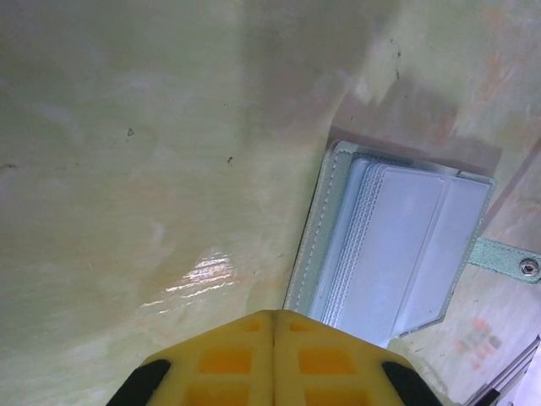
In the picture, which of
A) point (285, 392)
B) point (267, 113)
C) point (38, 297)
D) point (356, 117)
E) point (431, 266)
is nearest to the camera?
point (285, 392)

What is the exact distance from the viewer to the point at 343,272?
5.12 inches

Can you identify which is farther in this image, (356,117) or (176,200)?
(356,117)

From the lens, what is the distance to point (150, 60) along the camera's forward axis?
76 mm

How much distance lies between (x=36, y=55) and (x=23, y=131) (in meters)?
0.01

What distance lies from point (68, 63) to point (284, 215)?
0.247 feet

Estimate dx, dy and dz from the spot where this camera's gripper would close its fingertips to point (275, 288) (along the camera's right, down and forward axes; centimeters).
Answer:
(0.1, 0.3, 3.1)

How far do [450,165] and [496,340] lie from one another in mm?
338

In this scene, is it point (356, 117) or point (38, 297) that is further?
point (356, 117)

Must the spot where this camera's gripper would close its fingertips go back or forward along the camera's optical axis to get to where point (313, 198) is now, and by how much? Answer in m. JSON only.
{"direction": "forward", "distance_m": 0.028}

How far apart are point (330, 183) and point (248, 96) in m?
0.04

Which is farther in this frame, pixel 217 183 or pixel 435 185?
pixel 435 185

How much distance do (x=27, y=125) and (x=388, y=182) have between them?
0.11m

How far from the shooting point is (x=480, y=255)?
0.23m

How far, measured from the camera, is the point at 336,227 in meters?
0.12

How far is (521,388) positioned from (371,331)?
72.9 centimetres

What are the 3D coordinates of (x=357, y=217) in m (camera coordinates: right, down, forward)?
(0.033, 0.006, 0.124)

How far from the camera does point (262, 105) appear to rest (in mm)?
97

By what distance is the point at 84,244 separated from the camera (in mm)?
80

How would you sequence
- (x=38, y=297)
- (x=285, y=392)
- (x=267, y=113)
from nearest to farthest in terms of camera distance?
(x=285, y=392) → (x=38, y=297) → (x=267, y=113)

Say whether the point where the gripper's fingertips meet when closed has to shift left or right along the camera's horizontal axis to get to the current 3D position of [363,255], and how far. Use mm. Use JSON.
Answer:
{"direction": "right", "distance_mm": 36}

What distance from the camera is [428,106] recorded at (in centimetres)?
14.9

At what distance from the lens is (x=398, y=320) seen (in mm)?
184

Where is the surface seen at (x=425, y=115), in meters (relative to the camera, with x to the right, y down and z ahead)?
(0.070, -0.039, 0.149)

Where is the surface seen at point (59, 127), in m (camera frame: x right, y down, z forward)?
(-0.044, -0.016, 0.069)

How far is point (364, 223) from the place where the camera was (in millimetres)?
126

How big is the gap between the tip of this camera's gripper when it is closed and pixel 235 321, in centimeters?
1.6
